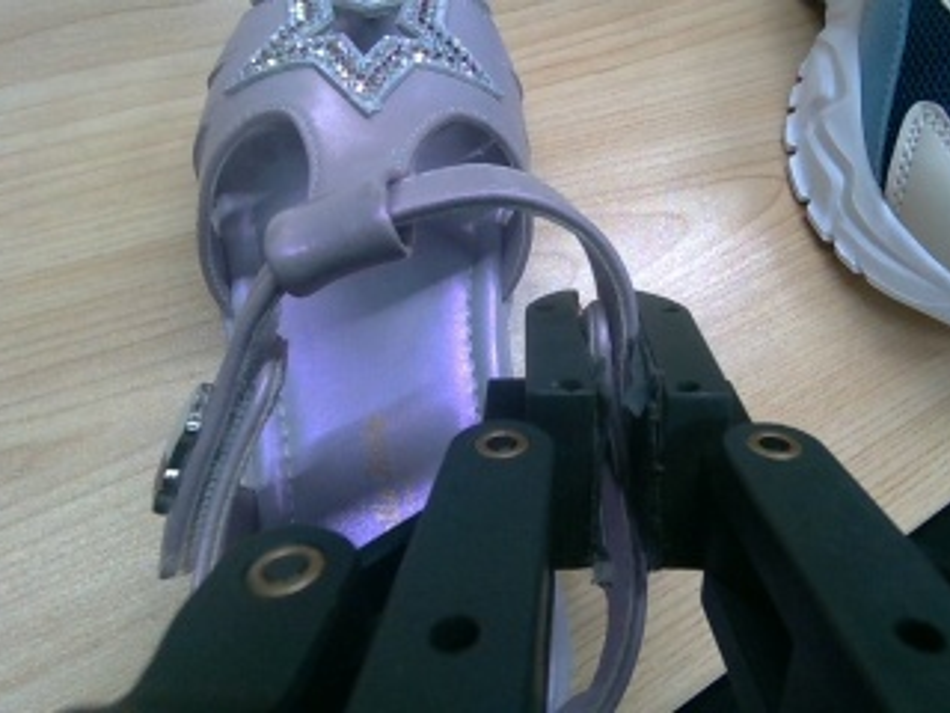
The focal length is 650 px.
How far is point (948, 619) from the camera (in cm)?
5.0
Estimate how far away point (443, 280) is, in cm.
11.7
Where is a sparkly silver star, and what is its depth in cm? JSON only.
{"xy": [366, 75], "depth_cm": 11.0}
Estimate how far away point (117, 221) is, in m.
0.144
